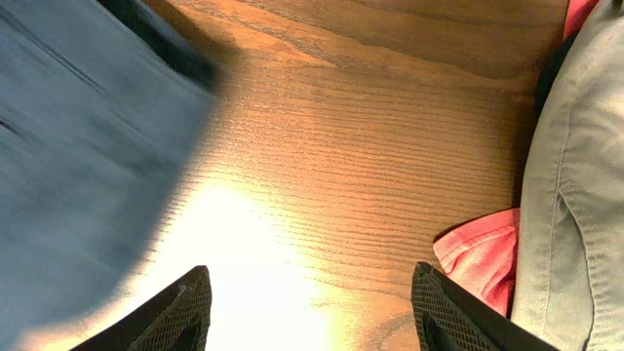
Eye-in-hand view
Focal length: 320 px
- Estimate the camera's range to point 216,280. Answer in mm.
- Seen from the camera, point 216,280 lies at a depth of 244 mm.
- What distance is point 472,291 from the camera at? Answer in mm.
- Along the camera's viewing axis, point 472,291 is 241 mm out.
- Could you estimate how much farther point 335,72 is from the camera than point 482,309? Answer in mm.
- Along the depth axis, point 335,72 lies beyond point 482,309 by 162 mm.
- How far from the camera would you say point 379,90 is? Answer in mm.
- Seen from the camera, point 379,90 lies at a depth of 233 mm.
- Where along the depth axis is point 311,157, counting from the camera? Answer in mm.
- The range from the camera to point 311,157 is 236 mm.
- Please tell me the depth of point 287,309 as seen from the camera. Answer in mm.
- The distance from the camera to point 287,309 comes out to 251 mm.
